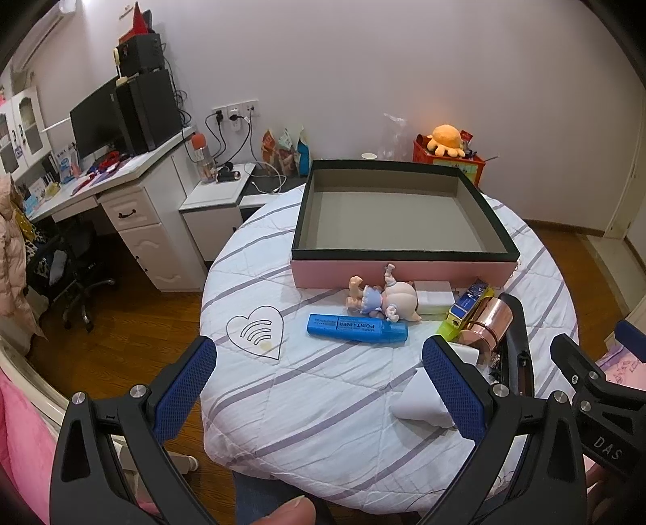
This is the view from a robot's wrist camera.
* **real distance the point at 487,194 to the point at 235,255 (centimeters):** 160.2
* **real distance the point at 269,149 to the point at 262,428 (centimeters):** 116.3
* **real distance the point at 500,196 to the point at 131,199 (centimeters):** 204.5
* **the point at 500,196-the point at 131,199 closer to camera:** point at 131,199
